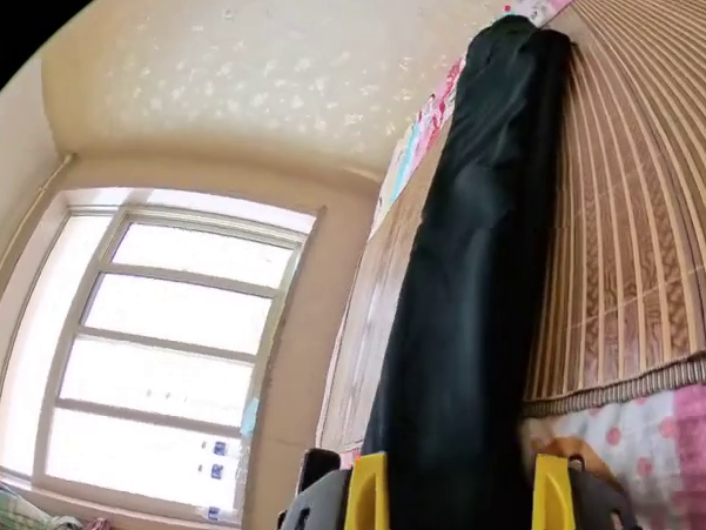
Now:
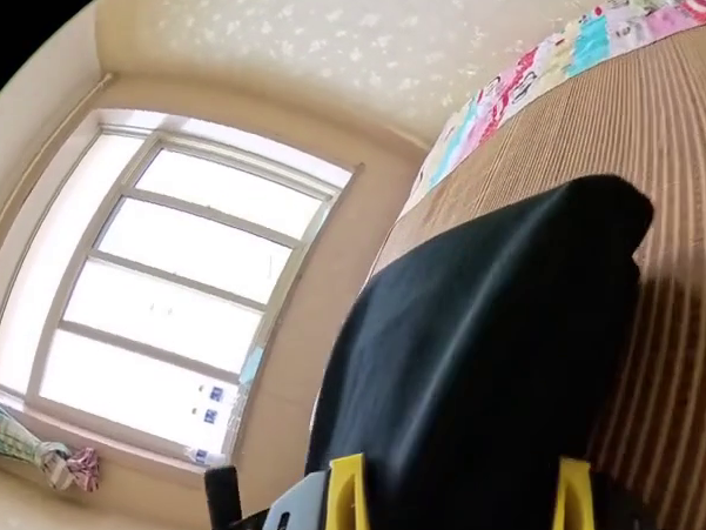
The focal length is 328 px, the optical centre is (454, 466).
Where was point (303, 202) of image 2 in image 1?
[274, 253]
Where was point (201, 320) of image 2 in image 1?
[195, 379]
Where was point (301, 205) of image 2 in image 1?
[273, 256]
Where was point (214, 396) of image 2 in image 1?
[218, 451]
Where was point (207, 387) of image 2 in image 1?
[210, 443]
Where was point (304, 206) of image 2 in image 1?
[276, 256]
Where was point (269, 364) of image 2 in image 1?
[267, 413]
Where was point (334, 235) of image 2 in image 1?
[308, 278]
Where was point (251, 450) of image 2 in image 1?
[261, 499]
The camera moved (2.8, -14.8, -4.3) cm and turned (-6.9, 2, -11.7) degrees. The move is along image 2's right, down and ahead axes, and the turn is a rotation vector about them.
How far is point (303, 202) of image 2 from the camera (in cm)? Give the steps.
In image 1: (274, 253)
Lens distortion: too large to triangulate
Depth ≈ 144.5 cm
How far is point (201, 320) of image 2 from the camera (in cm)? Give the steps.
In image 1: (195, 379)
Lens distortion: too large to triangulate
Depth ≈ 141.0 cm
